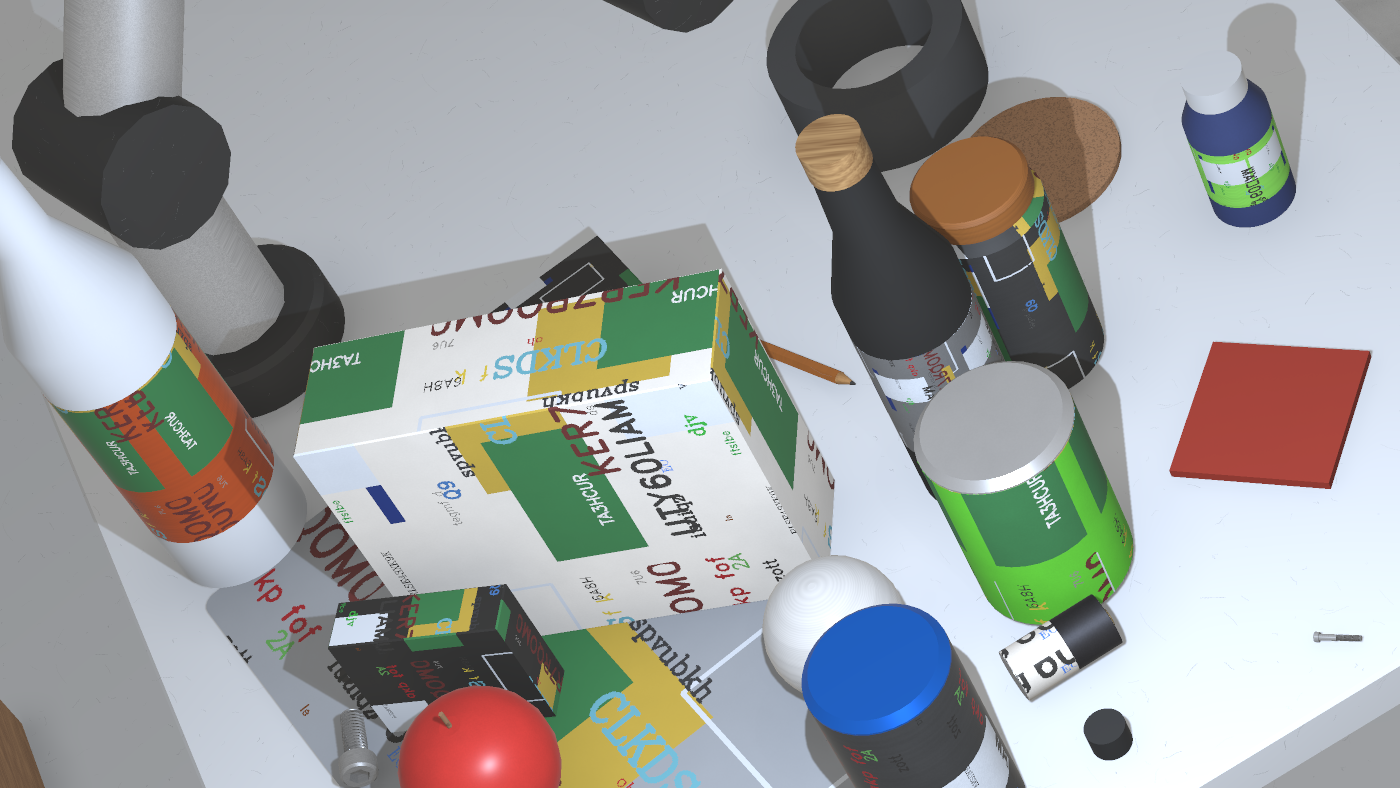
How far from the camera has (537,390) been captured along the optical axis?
1.54 m

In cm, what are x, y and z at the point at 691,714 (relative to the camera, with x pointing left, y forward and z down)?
(0.4, 160.6, 15.1)

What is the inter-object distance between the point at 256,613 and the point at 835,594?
1.180ft

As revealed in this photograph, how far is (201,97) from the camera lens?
2.04 meters

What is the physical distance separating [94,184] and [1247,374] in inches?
22.79

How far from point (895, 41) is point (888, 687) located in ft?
1.74

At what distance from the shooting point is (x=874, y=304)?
152.2 centimetres

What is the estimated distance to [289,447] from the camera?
1820 millimetres

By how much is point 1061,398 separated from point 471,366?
0.27 metres

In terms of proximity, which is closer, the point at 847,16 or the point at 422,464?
the point at 422,464

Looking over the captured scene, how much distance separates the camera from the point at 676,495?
1575 mm

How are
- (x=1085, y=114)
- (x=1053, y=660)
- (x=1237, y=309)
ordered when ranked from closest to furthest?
(x=1053, y=660) → (x=1237, y=309) → (x=1085, y=114)

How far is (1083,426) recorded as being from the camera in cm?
151.5

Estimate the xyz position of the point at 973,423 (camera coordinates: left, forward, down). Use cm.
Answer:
(-12.1, 151.1, 1.3)

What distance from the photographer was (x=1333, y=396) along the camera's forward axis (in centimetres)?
158.5

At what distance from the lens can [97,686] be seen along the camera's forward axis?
298.3 cm

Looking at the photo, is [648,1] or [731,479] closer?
[731,479]

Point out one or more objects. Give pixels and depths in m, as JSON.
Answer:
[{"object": "bolt", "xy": [1335, 637], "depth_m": 1.502}]
